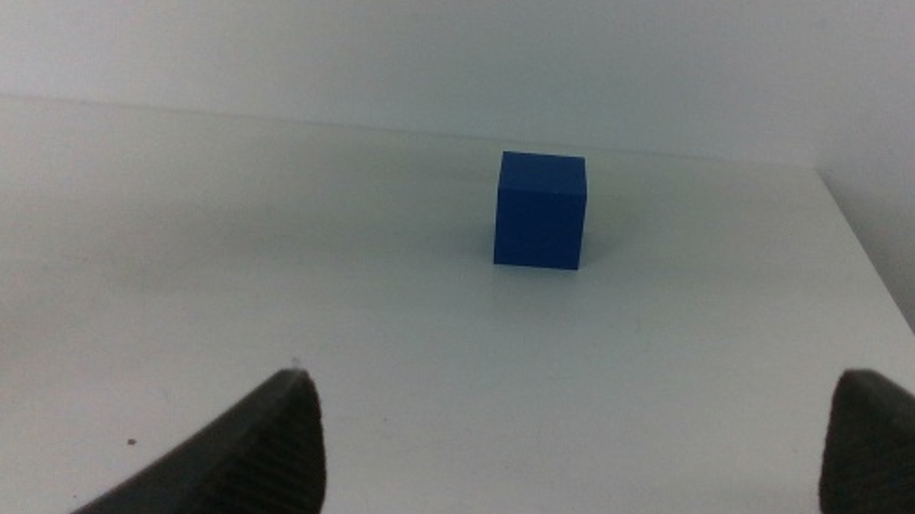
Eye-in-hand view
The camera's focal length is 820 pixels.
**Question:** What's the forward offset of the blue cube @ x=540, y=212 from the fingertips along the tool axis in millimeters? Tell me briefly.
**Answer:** Roughly 340 mm.

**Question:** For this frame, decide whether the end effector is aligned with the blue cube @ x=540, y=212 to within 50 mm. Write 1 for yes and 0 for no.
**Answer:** 0

